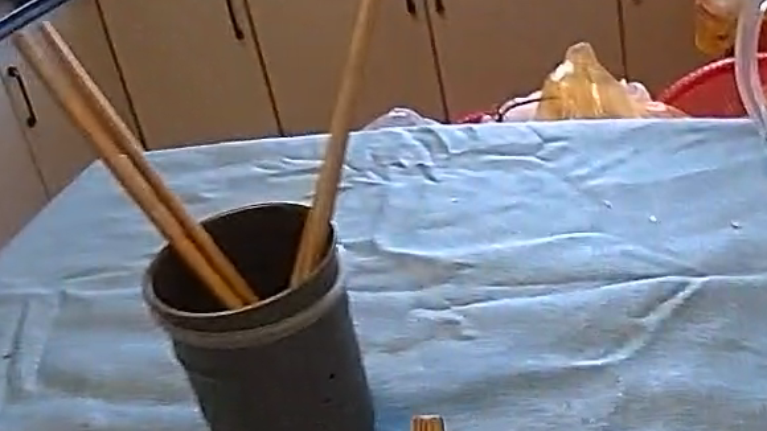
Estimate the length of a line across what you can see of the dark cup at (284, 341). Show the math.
Physical size: about 7.0 cm
Edge pixels: (192, 386), (350, 310)
Size in pixels = sqrt((350 - 192)^2 + (386 - 310)^2) = 175 px
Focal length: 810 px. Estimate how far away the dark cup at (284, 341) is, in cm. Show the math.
Distance from the camera = focal length * physical size / size in pixels = 810 * 7.0 / 175 = 32.4 cm
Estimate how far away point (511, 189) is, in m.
0.536
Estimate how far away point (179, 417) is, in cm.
40.3
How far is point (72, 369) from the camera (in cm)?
45.0
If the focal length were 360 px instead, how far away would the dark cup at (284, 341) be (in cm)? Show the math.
Distance from the camera = focal length * physical size / size in pixels = 360 * 7.0 / 175 = 14.4 cm
